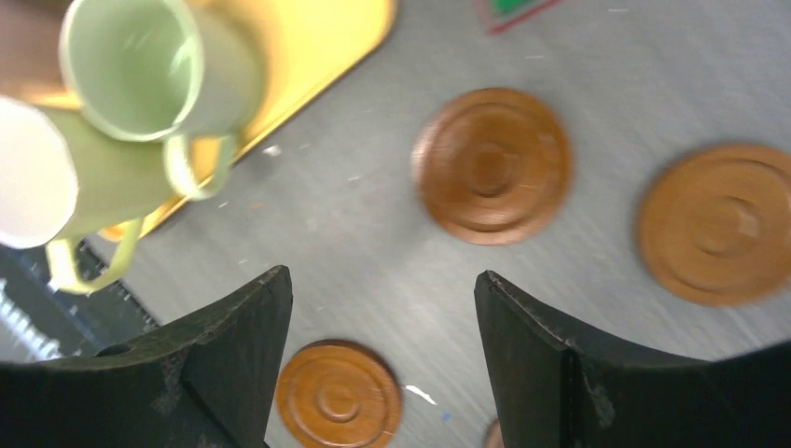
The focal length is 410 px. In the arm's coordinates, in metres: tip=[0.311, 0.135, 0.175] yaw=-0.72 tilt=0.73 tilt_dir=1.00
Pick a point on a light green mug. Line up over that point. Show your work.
Light green mug: at (160, 64)
Where the gripper would land: (412, 219)
Gap right in the picture ≈ -0.189 m
Gap up in the picture ≈ 0.117 m
Picture right, in the arm's axes = (cos(yaw), sin(yaw)) = (cos(-0.72), sin(-0.72)) = (0.752, -0.659)
Picture up, in the arm's axes = (-sin(yaw), cos(yaw)) = (0.659, 0.752)
Move = gap right × picture right + gap up × picture up = -0.189 × (0.752, -0.659) + 0.117 × (0.659, 0.752) = (-0.065, 0.213) m
Target = tip + move = (0.311, 0.135) + (-0.065, 0.213) = (0.246, 0.348) m
Distance to move = √((-0.065)² + 0.213²) = 0.223 m
Lined up to begin with (within 0.02 m)? 0.223 ≥ 0.02, so no
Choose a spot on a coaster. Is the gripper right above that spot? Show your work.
Coaster: at (715, 212)
Where the gripper would land: (412, 219)
Gap right in the picture ≈ 0.204 m
Gap up in the picture ≈ 0.011 m
Picture right, in the arm's axes = (cos(yaw), sin(yaw)) = (cos(-0.72), sin(-0.72)) = (0.752, -0.659)
Picture up, in the arm's axes = (-sin(yaw), cos(yaw)) = (0.659, 0.752)
Move = gap right × picture right + gap up × picture up = 0.204 × (0.752, -0.659) + 0.011 × (0.659, 0.752) = (0.161, -0.126) m
Target = tip + move = (0.311, 0.135) + (0.161, -0.126) = (0.472, 0.009) m
Distance to move = √(0.161² + (-0.126)²) = 0.204 m
Lined up (within 0.02 m)? 0.204 ≥ 0.02, so no
